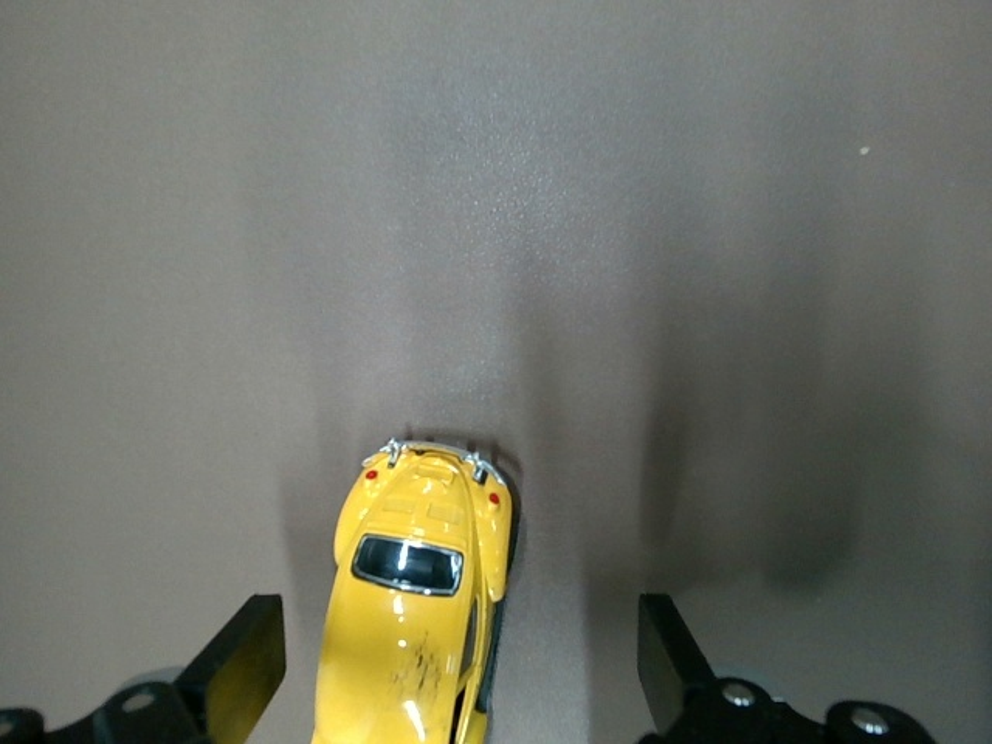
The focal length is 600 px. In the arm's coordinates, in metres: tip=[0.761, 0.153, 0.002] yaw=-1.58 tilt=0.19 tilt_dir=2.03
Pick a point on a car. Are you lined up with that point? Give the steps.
Car: pixel (417, 599)
Going straight down, the gripper lands at: (463, 605)
Error right in the image ≈ -0.003 m
Error up in the image ≈ 0.018 m
Image right, in the arm's axes = (cos(yaw), sin(yaw)) = (cos(-1.58), sin(-1.58)) = (-0.009, -1.000)
Image up, in the arm's axes = (-sin(yaw), cos(yaw)) = (1.000, -0.009)
Move = error right × image right + error up × image up = -0.003 × (-0.009, -1.000) + 0.018 × (1.000, -0.009) = (0.018, 0.003) m
Goal = tip + move = (0.761, 0.153) + (0.018, 0.003) = (0.779, 0.156) m
Distance to move = √(0.018² + 0.003²) = 0.018 m
Lined up (within 0.02 m)? 0.018 < 0.02, so yes
